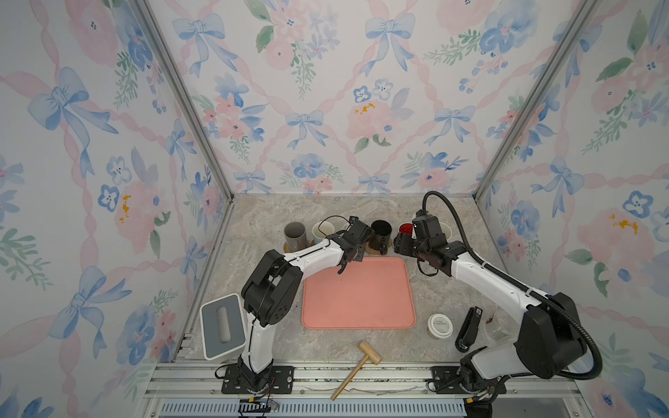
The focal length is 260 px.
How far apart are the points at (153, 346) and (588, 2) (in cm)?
153.3
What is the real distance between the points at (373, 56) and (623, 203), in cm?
77.2
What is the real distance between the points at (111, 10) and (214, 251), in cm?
78.1
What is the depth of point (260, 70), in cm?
84.5
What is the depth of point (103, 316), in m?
0.59
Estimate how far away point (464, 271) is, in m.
0.57
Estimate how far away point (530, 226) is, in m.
0.94
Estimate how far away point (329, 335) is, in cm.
83.7
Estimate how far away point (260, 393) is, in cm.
72.9
